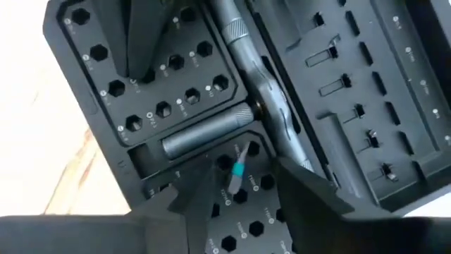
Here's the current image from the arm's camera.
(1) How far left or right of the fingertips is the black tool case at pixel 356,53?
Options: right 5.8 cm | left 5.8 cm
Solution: right 5.8 cm
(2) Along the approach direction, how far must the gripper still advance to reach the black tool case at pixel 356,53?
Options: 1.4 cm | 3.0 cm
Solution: 3.0 cm
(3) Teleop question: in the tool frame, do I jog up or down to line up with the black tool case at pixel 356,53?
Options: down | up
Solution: up
